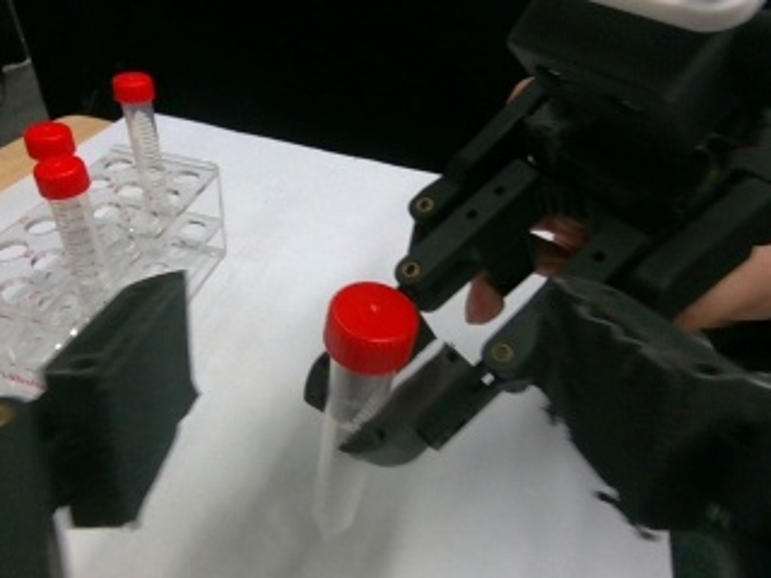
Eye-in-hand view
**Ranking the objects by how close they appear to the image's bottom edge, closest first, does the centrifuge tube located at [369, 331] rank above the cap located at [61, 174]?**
yes

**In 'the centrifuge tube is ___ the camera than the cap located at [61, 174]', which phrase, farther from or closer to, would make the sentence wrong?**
farther from

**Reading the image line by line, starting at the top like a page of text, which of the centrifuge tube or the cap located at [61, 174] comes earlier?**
the cap

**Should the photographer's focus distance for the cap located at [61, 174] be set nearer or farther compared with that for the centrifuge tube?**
farther

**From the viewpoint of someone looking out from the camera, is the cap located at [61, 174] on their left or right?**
left

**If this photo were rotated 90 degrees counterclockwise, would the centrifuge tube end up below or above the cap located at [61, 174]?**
above

